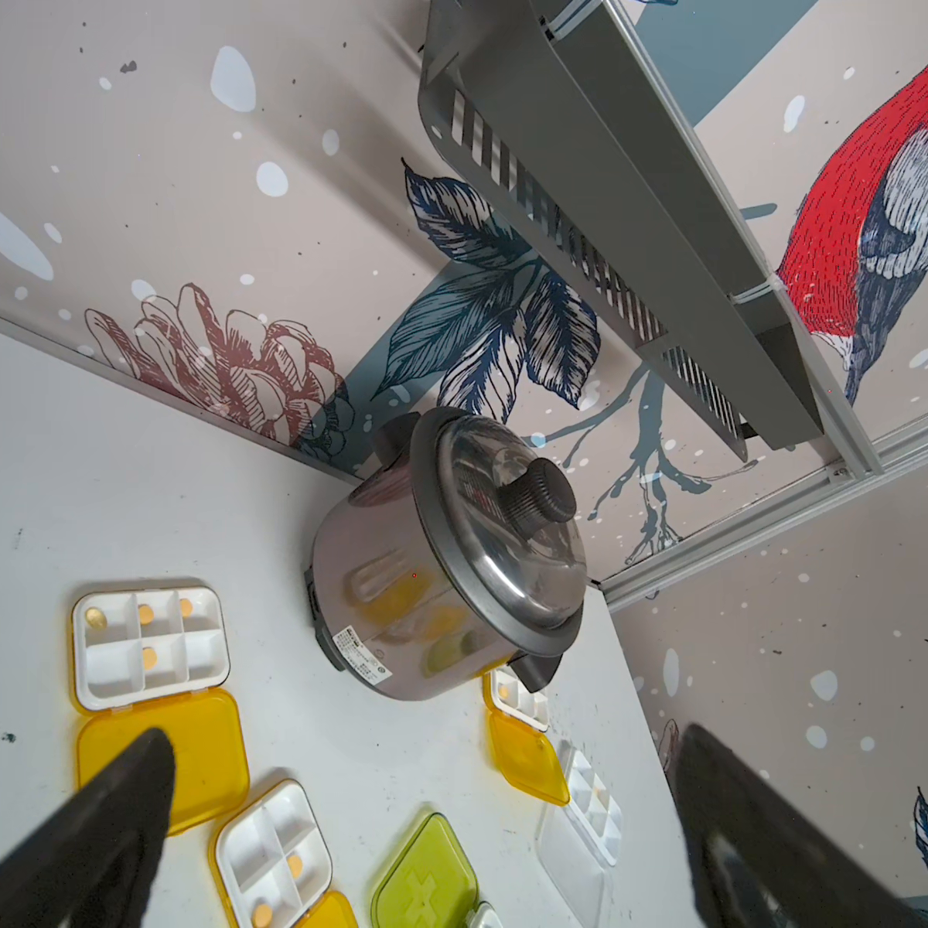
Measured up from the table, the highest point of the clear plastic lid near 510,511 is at 22.4 cm.
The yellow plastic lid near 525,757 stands 2.2 cm high.
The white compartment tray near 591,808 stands 2.0 cm high.
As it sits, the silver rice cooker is 22.0 cm tall.
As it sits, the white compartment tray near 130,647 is 2.1 cm tall.
